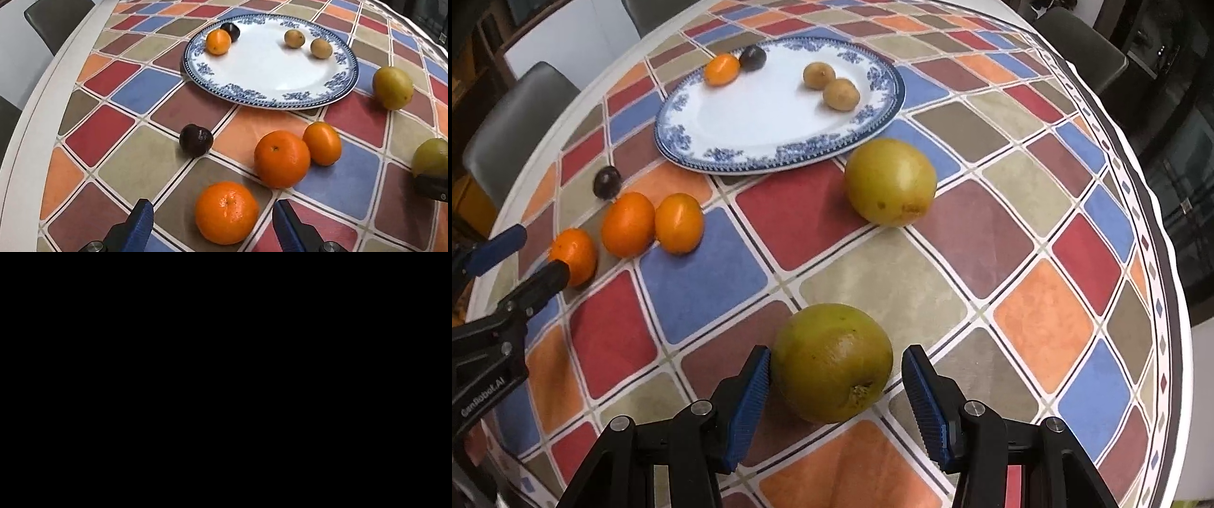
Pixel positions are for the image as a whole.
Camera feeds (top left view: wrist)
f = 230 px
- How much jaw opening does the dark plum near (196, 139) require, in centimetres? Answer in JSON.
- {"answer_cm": 2.7}
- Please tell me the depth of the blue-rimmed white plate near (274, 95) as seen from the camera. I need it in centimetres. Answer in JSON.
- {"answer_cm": 20.7}
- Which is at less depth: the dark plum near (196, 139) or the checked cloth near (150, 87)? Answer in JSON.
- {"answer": "dark plum"}
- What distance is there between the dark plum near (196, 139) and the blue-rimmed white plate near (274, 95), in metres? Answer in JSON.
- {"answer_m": 0.090}
